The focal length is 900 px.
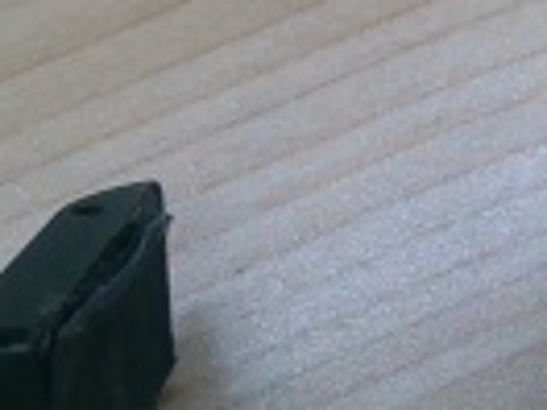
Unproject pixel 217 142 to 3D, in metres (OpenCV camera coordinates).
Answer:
(-0.007, -0.008, 0.123)

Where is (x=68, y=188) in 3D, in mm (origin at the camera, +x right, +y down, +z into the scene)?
(-27, -2, 121)

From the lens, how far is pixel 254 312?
0.362 feet

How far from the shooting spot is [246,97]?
127 mm

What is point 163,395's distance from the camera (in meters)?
0.11

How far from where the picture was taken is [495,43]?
12.8cm

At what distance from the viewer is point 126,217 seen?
8.4 cm

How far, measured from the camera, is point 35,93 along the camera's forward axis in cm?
12.9

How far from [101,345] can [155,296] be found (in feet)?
0.04

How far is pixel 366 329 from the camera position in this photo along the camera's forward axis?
0.11 meters

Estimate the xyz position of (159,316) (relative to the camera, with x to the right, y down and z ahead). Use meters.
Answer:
(-0.011, 0.011, 0.088)

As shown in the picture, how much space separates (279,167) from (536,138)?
1.38 inches

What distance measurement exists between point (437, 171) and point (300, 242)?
0.02m

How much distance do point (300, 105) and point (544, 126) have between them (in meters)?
0.03

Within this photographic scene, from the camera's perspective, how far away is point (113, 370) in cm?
7.7

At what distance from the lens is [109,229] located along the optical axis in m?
0.08
